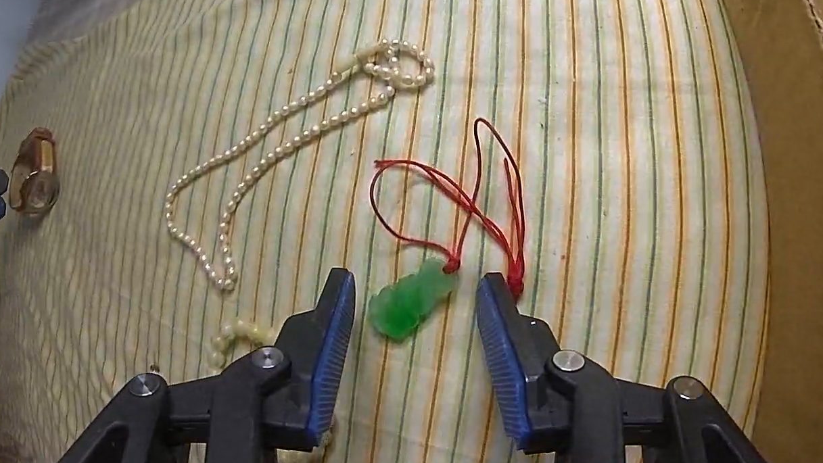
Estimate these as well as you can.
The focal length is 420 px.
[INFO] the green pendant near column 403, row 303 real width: 1.5 centimetres
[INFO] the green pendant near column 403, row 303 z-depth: 12.9 centimetres
